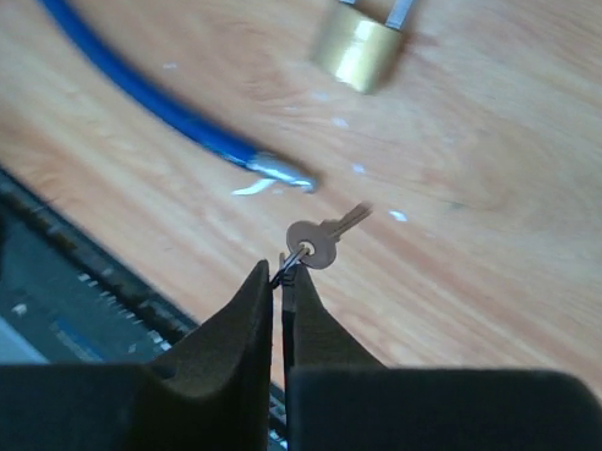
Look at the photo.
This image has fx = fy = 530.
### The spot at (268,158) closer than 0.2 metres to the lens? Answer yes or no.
No.

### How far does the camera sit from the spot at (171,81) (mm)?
Somewhere near 261 millimetres.

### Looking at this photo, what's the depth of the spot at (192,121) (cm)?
Around 25.4 centimetres.

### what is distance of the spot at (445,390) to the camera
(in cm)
Approximately 3.4 centimetres.

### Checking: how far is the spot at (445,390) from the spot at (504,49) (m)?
They're about 0.174 metres apart.

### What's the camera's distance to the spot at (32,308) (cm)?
41.7 centimetres.

